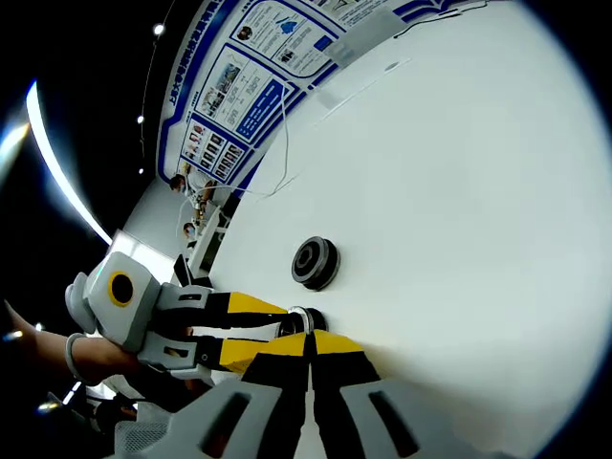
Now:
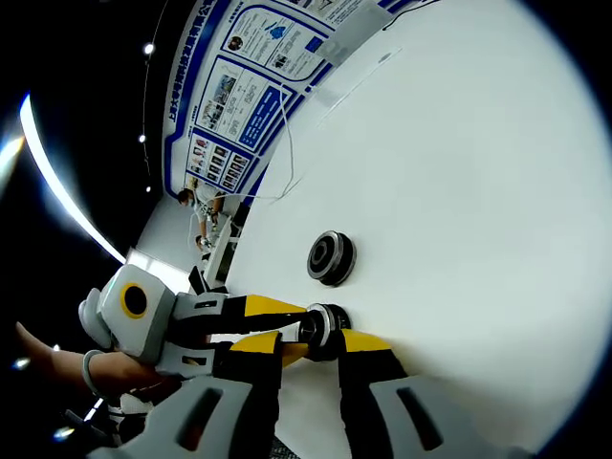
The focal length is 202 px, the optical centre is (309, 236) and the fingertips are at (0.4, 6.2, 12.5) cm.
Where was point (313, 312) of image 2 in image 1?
[293, 314]
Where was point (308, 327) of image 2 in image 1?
[288, 328]
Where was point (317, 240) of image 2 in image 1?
[303, 244]
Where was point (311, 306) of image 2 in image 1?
[292, 308]
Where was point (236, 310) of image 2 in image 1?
[220, 306]
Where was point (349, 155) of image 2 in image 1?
[343, 162]
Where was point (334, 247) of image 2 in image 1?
[319, 252]
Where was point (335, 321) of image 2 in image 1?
[314, 324]
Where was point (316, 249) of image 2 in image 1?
[301, 253]
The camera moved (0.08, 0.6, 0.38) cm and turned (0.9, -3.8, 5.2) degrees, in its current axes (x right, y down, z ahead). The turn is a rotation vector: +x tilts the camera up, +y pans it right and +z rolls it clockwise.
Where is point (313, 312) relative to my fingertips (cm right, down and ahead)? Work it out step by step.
In image 1: (293, 314)
Lens distortion: small
Corrected for the turn = (293, 314) rotated by (-0.9, 3.8, -5.2) degrees = (314, 318)
Parallax in y = 318 - 312 = 6 px, too small to triangulate
Depth by eye ≈ 13.5 cm
Right of the camera ≈ 0.2 cm
Down from the camera ≈ 5.3 cm
Offset = (right, down, depth) - fingertips = (0.2, 5.3, 13.5) - (0.4, 6.2, 12.5) = (-0.2, -0.9, 1.0) cm
Between the fingers? maybe
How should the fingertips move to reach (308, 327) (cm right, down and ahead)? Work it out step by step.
In image 1: (288, 328)
Lens distortion: small
Corrected for the turn = (288, 328) rotated by (-0.9, 3.8, -5.2) degrees = (310, 332)
Parallax in y = 332 - 327 = 5 px, too small to triangulate
Depth by eye ≈ 13.3 cm
Right of the camera ≈ -0.1 cm
Down from the camera ≈ 6.4 cm
Offset = (right, down, depth) - fingertips = (-0.1, 6.4, 13.3) - (0.4, 6.2, 12.5) = (-0.5, 0.2, 0.8) cm
Between the fingers? maybe
